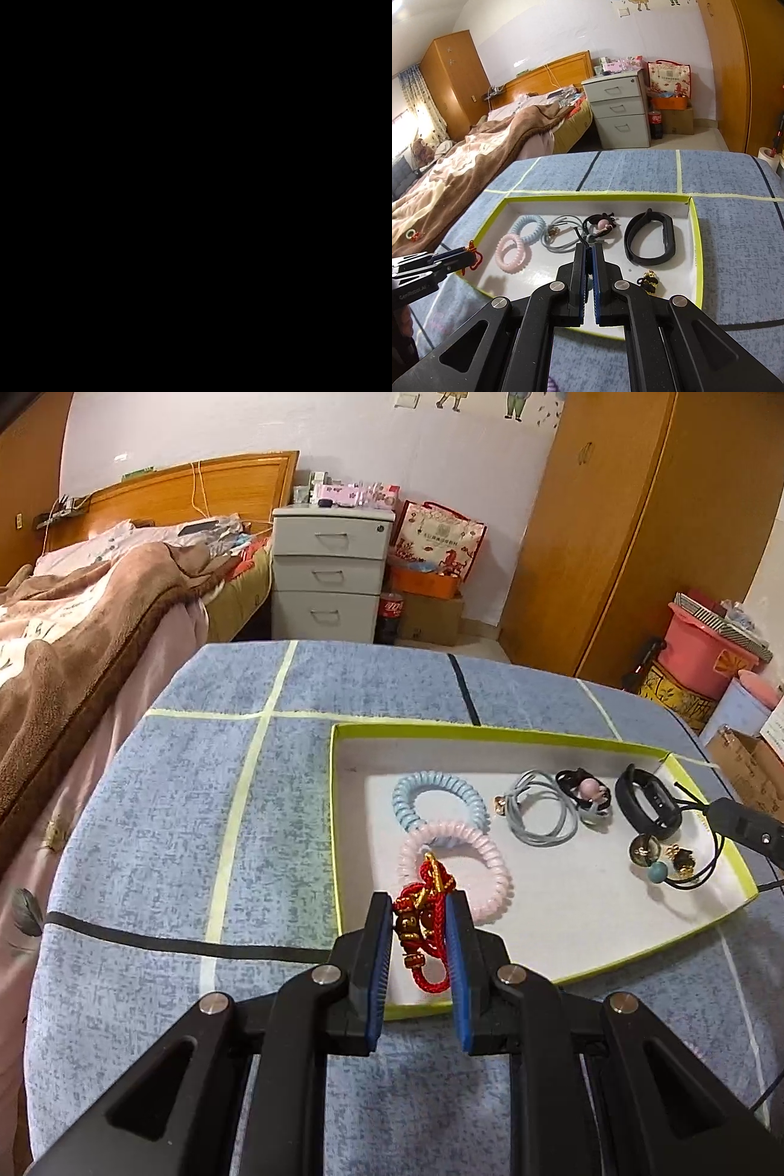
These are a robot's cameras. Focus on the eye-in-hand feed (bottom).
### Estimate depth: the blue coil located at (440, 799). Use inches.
8.5

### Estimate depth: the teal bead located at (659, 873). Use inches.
6.8

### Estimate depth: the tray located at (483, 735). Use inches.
8.8

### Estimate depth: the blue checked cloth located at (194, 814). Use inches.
7.2

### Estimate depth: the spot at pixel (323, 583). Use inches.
44.3

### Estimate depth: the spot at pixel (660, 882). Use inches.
6.8

